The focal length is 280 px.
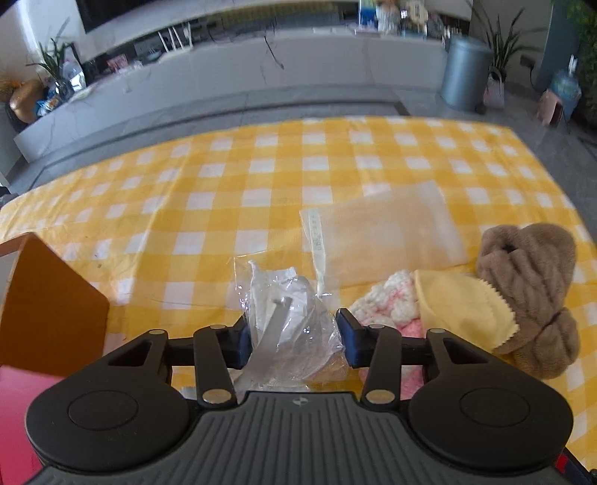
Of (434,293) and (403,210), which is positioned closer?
(434,293)

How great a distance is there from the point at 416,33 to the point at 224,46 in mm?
1031

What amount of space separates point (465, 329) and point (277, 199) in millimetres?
205

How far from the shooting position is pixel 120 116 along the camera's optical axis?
1.311m

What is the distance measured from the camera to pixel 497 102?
115.1 centimetres

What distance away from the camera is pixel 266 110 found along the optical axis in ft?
3.859

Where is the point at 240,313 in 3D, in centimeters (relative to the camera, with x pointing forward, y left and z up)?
(21.1, 4.6, -4.9)

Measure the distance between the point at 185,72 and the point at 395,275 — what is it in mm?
1522

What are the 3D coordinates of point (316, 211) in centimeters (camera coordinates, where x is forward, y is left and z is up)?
(24.2, -1.5, 3.4)

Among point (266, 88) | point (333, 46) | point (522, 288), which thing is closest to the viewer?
point (522, 288)

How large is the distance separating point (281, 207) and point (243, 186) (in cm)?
5.4

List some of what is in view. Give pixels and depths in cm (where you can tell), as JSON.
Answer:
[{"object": "crinkled clear plastic bag", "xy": [287, 328]}, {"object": "flat frosted zip bag", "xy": [384, 231], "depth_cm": 23.3}, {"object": "orange-brown box", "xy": [52, 298]}]

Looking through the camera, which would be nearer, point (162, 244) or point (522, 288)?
point (522, 288)

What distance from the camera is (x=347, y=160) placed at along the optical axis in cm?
30.5

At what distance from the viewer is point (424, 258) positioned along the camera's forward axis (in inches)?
8.75

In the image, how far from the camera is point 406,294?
0.566 ft

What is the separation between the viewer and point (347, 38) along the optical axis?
107.0cm

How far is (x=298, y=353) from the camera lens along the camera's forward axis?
12.7cm
